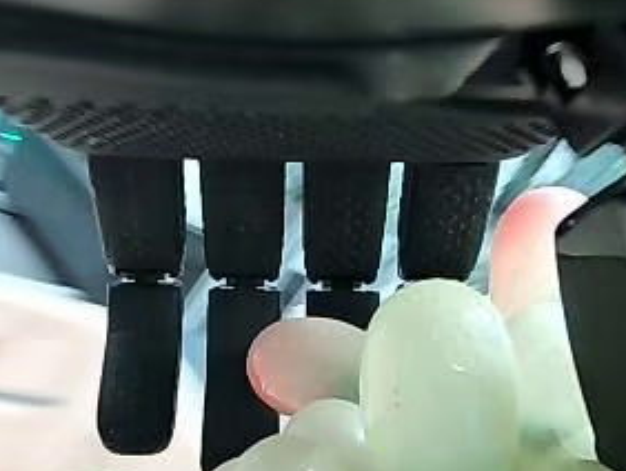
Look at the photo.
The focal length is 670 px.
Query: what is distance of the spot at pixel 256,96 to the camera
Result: 64 millimetres.
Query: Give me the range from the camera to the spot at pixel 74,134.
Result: 78 millimetres.
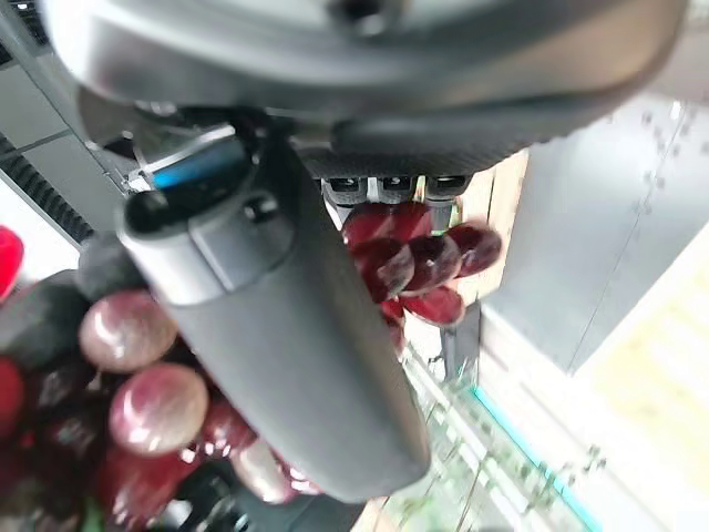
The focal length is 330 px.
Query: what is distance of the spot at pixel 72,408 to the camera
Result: 83 millimetres.
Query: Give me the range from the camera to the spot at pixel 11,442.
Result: 76 millimetres.
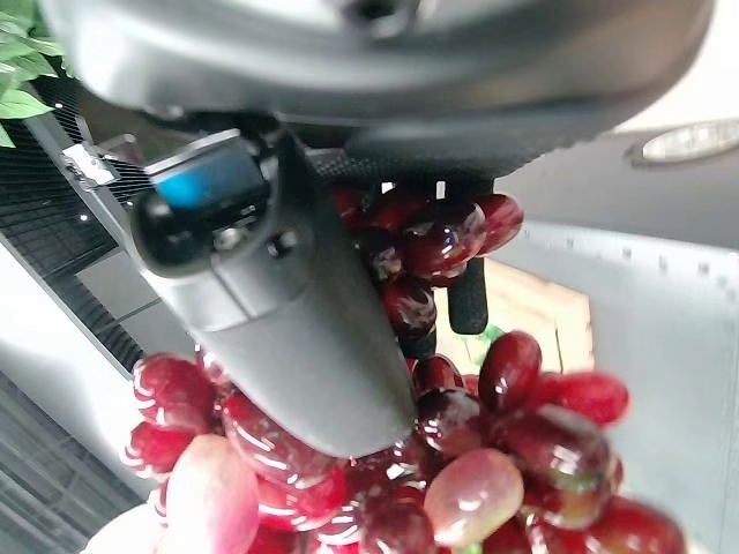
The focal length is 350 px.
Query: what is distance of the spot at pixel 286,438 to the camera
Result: 84 millimetres.
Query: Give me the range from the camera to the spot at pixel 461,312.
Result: 138 millimetres.
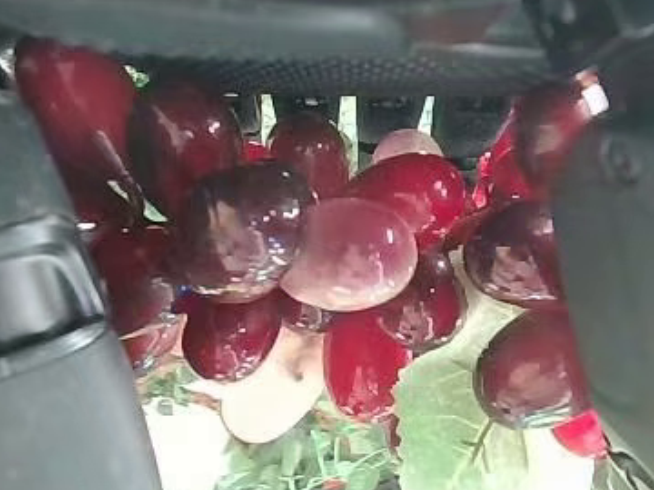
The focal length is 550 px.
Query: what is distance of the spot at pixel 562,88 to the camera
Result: 77 millimetres.
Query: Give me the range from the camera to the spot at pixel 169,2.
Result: 55 millimetres.
